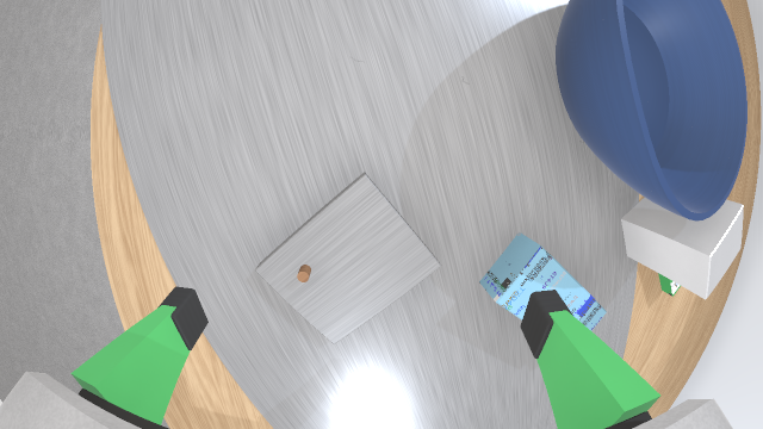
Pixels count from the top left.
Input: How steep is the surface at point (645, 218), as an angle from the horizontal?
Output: 90°
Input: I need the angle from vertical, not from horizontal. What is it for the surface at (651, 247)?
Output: 0°
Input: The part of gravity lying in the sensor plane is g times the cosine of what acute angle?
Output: 75°
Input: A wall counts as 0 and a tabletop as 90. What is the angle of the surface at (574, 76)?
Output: 19°
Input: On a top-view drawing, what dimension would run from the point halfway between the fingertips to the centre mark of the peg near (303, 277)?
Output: 2.5 cm
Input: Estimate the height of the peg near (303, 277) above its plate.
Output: 0.8 cm
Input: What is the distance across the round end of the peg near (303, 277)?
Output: 0.6 cm
